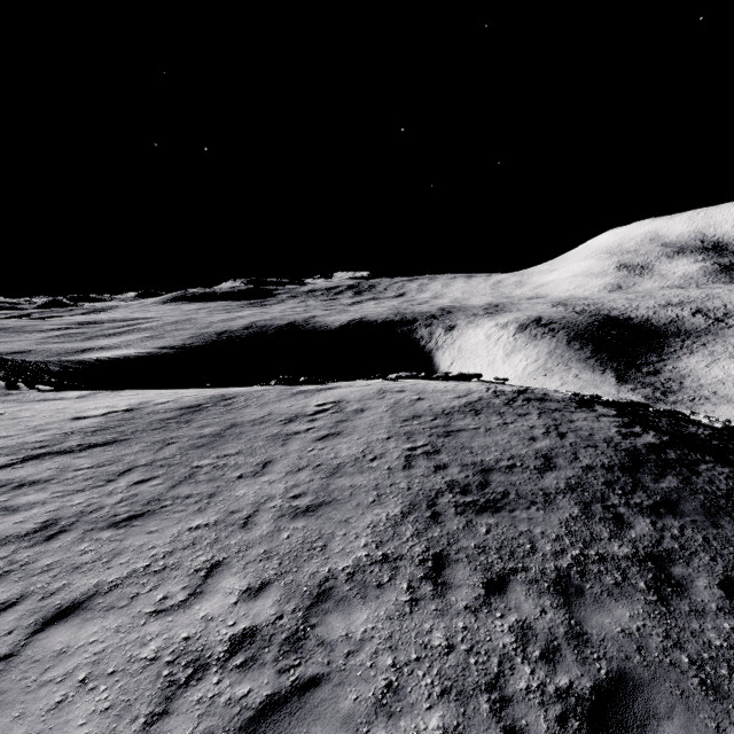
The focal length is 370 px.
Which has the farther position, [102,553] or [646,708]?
[102,553]

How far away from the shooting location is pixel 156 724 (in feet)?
14.2

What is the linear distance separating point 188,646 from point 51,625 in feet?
7.86

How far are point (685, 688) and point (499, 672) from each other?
2358mm

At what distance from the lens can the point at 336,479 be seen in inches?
381

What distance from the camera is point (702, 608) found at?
5.95 meters

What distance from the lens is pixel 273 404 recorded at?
16578mm

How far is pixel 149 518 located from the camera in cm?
834

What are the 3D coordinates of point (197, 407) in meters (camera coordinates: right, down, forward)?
(-7.67, 1.85, 16.64)

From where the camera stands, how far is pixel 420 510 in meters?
8.28

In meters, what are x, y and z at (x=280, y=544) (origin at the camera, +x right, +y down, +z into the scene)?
(-1.73, 3.53, 7.32)

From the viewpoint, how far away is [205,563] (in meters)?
6.86

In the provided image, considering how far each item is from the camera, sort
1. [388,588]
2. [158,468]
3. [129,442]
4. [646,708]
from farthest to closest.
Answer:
[129,442]
[158,468]
[388,588]
[646,708]

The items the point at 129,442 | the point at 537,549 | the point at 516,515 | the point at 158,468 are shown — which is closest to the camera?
the point at 537,549

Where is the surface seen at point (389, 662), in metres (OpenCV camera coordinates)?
(0.30, 4.00, 4.98)

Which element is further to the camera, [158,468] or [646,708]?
[158,468]

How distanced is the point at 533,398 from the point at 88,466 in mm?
17458

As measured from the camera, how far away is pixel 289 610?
5.79 metres

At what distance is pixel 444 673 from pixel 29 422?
62.5 ft

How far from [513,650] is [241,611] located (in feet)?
13.4

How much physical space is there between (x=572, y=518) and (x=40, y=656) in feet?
31.7

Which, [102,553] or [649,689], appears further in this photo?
[102,553]

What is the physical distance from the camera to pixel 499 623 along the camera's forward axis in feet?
18.2
